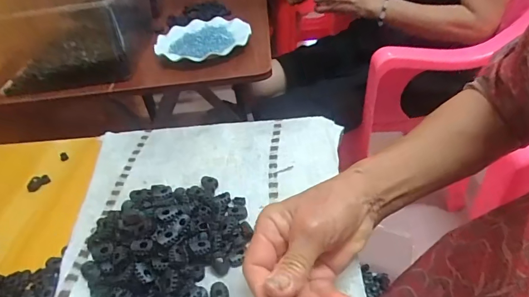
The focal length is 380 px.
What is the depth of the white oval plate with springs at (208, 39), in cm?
75.7
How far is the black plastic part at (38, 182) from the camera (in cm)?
52.6
